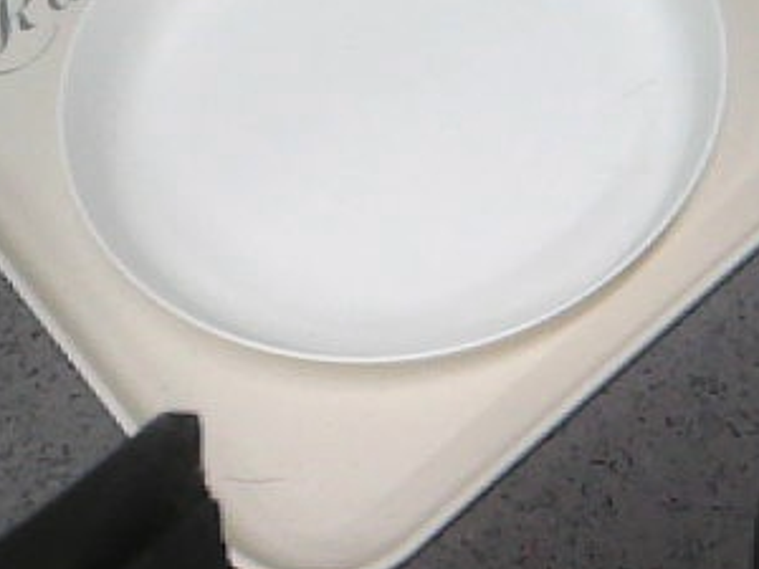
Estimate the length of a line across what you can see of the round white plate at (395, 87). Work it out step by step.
Physical size ≈ 18.2 cm
Edges: (61, 91), (722, 91)
Size in the image = 722 - 61 = 661 px
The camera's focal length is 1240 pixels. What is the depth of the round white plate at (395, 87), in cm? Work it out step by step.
Distance from the camera = focal length · physical size / size in the image = 1240 · 18.2 / 661 = 34.1 cm
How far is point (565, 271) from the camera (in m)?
0.322
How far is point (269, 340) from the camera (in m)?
0.316
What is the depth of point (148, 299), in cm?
33.0
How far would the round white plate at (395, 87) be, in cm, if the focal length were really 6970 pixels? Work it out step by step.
Distance from the camera = focal length · physical size / size in the image = 6970 · 18.2 / 661 = 191.9 cm
